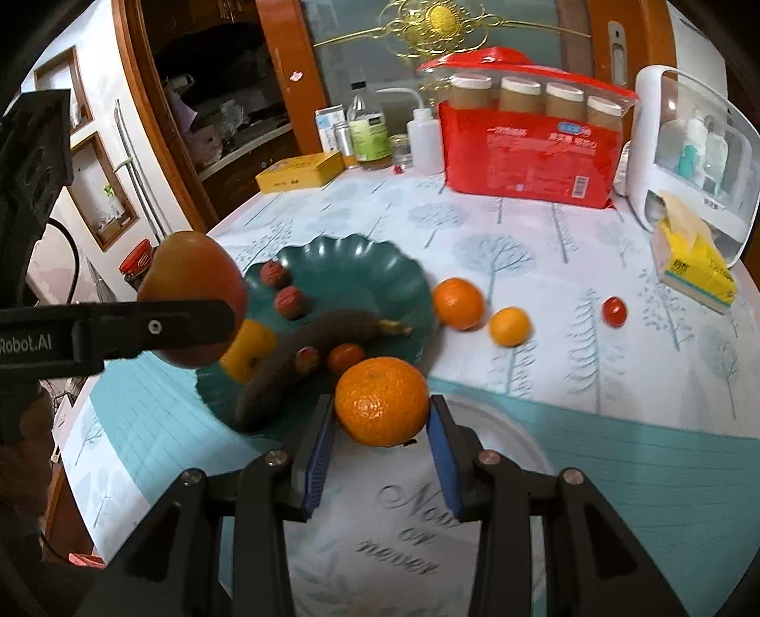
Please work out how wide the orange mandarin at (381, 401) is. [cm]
around 3.8 centimetres

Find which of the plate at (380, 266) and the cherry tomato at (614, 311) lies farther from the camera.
the plate

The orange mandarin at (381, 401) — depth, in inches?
around 4.1 inches

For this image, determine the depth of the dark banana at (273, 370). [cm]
around 20.7 centimetres

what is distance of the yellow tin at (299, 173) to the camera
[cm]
around 52.0 centimetres

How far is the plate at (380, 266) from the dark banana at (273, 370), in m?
around 0.155 metres

